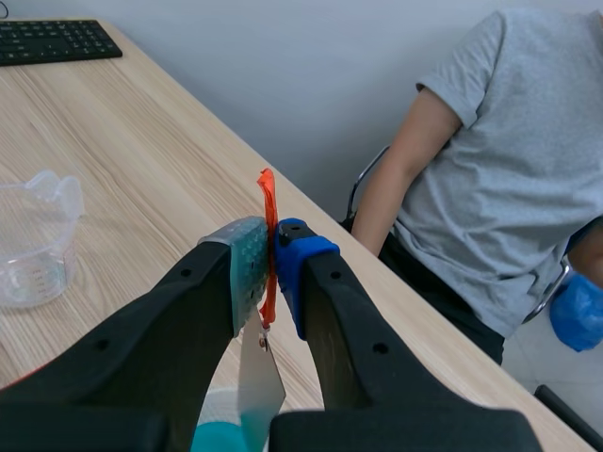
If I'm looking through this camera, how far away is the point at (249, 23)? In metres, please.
Roughly 0.787 m.
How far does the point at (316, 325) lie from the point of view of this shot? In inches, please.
It's roughly 3.6 in from the lens.
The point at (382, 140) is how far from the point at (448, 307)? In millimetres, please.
Roughly 496 mm in a straight line.
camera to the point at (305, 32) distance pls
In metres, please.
About 0.805 m.
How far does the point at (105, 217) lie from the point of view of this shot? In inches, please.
Somewhere near 17.6 in.
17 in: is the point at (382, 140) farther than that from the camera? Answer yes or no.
yes
